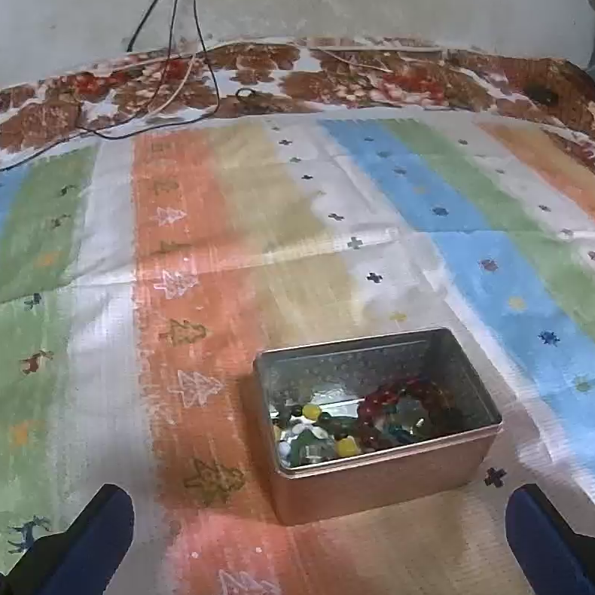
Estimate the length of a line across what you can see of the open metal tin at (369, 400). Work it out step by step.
Physical size ≈ 11.2 cm
Endpoints: (358, 339), (390, 504)
Size in pixels = √((390 - 358)² + (504 - 339)²) = 168 px
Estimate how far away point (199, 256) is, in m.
0.459
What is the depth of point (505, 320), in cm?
43.0
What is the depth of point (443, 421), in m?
0.334
